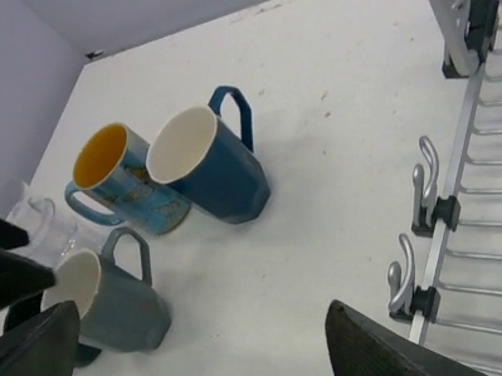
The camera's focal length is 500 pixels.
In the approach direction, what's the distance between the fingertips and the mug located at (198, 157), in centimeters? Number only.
24.9
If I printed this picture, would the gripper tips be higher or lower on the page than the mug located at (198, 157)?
lower
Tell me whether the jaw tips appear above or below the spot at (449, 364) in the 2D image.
above
